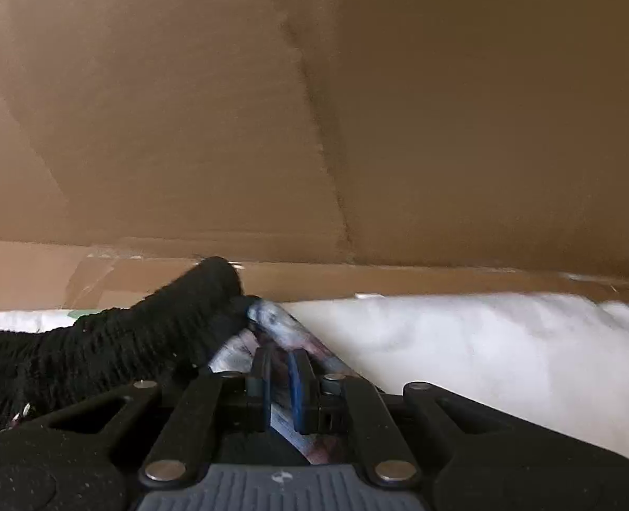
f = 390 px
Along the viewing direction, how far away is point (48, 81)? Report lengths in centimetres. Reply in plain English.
The camera is separated from point (48, 81) by 18.0 cm.
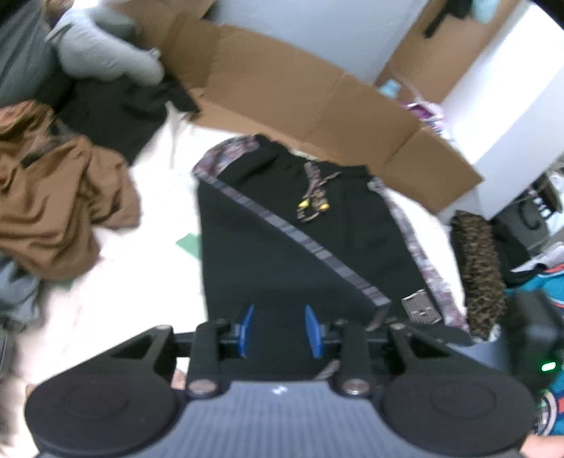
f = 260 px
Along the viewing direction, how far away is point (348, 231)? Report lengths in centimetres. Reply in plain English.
The camera is separated from point (348, 231) by 44.3 cm.
